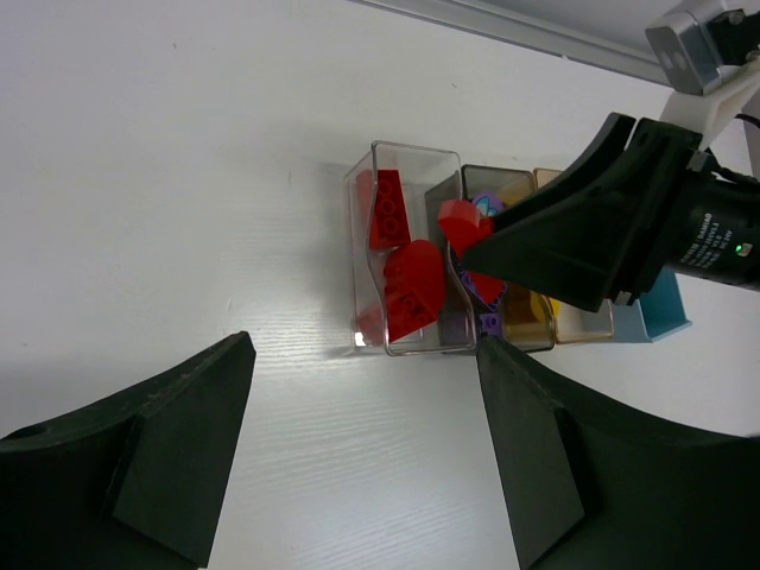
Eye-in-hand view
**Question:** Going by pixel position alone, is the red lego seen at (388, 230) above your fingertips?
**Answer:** Yes.

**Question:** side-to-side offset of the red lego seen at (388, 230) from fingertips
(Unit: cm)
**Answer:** Around 1.2 centimetres to the right.

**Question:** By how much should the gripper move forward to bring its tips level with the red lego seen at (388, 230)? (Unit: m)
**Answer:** 0.207 metres.

